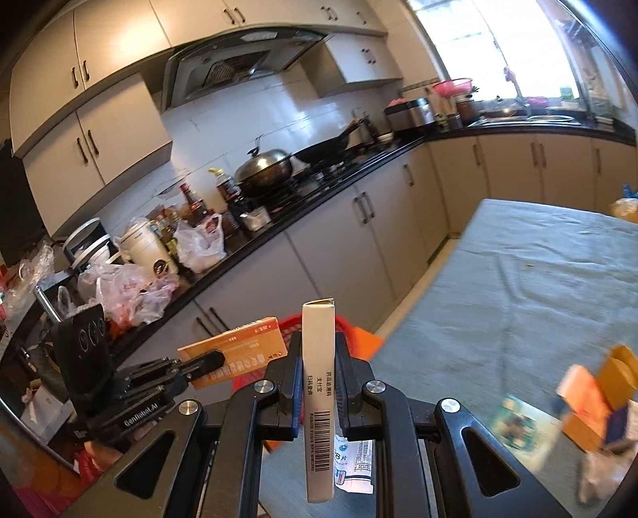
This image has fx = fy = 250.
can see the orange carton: Y.
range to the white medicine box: 0.097 m.
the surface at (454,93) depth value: 1.110 m.
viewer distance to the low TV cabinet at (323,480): No low TV cabinet in view.
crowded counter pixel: (247,223)
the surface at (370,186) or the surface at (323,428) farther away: The surface at (370,186).
